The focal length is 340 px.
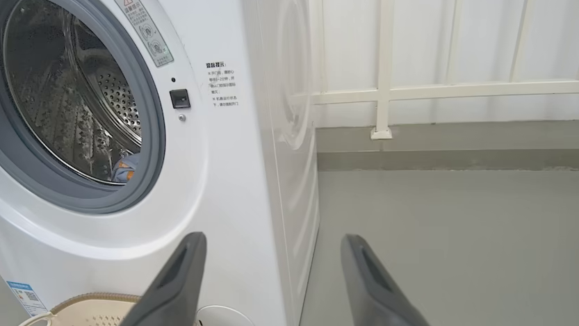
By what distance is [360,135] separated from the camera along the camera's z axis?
116.7 cm

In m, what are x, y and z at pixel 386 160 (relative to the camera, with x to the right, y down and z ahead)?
(0.293, -0.004, 1.064)

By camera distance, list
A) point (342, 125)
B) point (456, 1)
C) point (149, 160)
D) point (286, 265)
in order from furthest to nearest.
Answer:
point (342, 125)
point (456, 1)
point (286, 265)
point (149, 160)

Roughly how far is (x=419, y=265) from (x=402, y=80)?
24.03 inches

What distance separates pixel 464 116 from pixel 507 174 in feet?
0.81

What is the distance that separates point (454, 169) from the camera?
3.411ft

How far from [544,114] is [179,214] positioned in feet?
3.82

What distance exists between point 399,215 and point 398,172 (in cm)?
22.5

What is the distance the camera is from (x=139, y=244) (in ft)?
1.63

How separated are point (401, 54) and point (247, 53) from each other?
2.786ft

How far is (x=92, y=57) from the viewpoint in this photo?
2.070 ft

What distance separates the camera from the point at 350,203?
94.4cm

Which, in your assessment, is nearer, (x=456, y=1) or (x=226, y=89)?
(x=226, y=89)

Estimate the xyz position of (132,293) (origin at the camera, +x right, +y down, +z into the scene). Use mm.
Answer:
(-262, 218, 532)

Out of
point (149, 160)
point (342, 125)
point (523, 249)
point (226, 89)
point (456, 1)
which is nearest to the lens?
point (226, 89)

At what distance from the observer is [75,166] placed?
56.8cm

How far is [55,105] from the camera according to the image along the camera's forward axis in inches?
23.22

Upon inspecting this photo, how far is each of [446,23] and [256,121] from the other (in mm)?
881

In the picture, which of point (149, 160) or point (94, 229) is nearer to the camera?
point (149, 160)

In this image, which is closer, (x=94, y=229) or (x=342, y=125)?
(x=94, y=229)

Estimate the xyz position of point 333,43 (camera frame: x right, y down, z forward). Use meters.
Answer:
(0.129, -0.358, 1.062)

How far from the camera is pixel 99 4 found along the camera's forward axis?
0.35 metres

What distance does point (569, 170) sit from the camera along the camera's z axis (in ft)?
3.17
